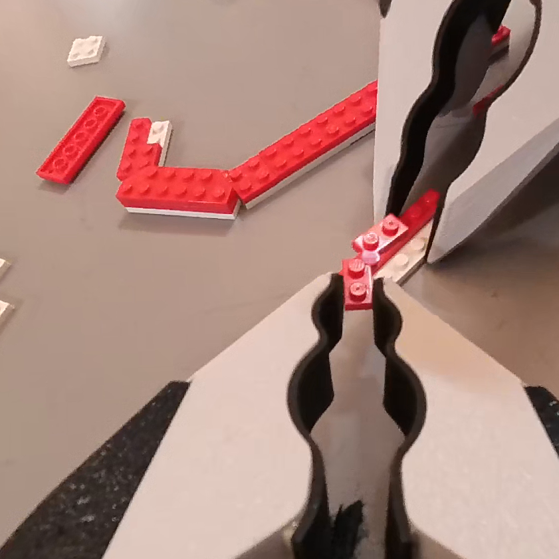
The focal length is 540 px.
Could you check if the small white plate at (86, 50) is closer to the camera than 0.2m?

No.

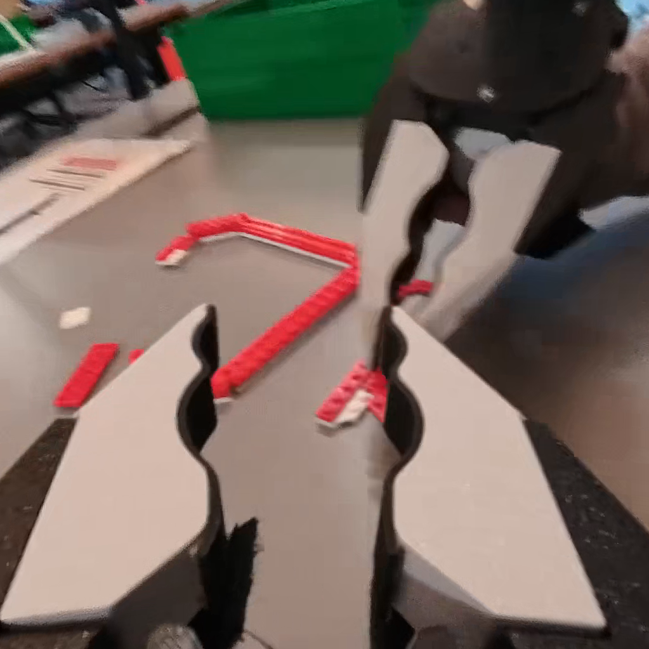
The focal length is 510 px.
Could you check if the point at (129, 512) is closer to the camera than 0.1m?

Yes.

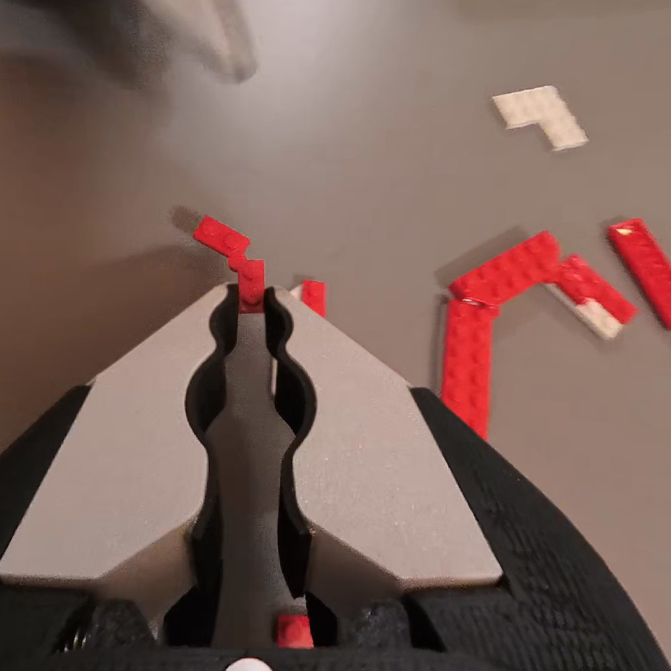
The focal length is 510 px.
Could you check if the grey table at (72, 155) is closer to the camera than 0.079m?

No.

